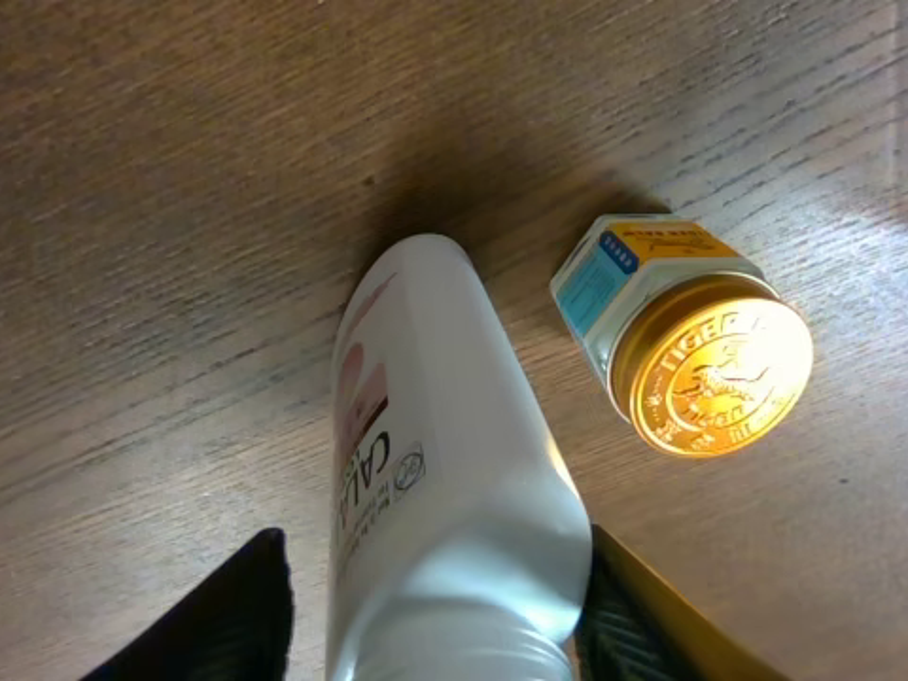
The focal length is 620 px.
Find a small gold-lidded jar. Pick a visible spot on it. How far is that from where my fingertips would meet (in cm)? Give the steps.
Where the fingertips would meet: at (431, 558), depth ≈ 9.5 cm
Small gold-lidded jar: at (697, 347), depth ≈ 11.7 cm
Forward = object depth − fingertip depth = 11.7 − 9.5 = 2.2 cm
Right of the fingertips ≈ 5.0 cm
Down from the fingertips ≈ -3.3 cm
Straight-line distance = √(forward² + right² + down²) = √(2.2² + 5.0² + (-3.3)²) = 6.4 cm
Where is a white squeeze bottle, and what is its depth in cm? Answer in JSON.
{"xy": [462, 528], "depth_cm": 7.7}
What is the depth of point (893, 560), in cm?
24.9
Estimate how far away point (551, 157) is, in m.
0.147
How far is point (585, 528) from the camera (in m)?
0.083
